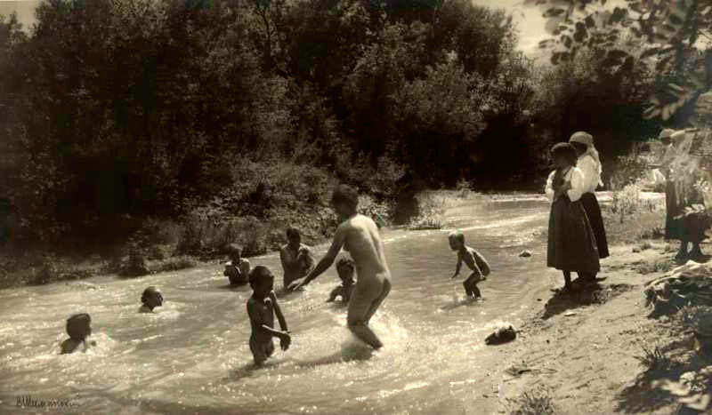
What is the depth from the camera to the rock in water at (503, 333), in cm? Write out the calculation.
Edge pixels: (484, 341), (517, 330)
Real size parallel to the image plane: about 35.6 cm
Size in the image = sqrt((517 - 484)^2 + (341 - 330)^2) = 35 px
Focal length: about 620 px
Distance from the camera = focal length * real size / size in the image = 620 * 35.6 / 35 = 630.6 cm
